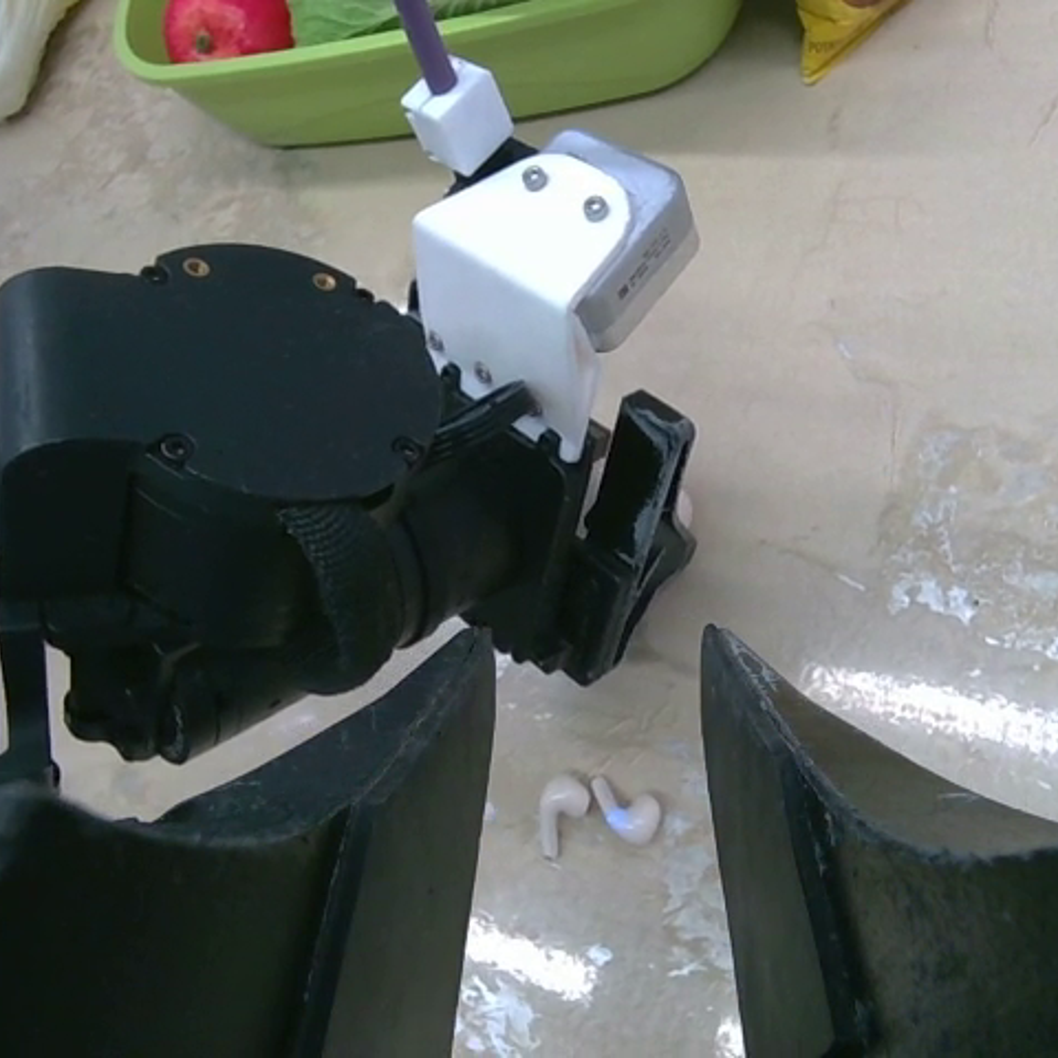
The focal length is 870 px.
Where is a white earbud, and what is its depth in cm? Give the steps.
Pixel: (635, 825)
Edges: (600, 803), (657, 826)
Size in the image = √((657 − 600)² + (826 − 803)²) = 61 px
Physical size ≈ 2.3 cm
Depth = focal length × physical size ÷ size in the image = 870 × 2.3 ÷ 61 = 32.8 cm
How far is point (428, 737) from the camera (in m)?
0.095
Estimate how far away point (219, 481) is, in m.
0.138
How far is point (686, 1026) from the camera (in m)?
0.297
